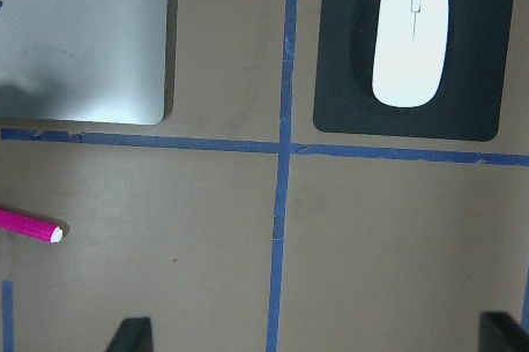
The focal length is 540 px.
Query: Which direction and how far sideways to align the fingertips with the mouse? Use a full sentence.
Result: With respect to the gripper tips, the lateral displacement of the mouse is 0.104 m to the right.
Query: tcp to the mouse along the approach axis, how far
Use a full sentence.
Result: Along the tool axis, the mouse sits beyond the tool tip by 0.297 m.
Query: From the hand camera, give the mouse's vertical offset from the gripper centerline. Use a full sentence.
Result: In the eye-in-hand camera, the up/down gap between the gripper's aim and the mouse is 0.135 m up.
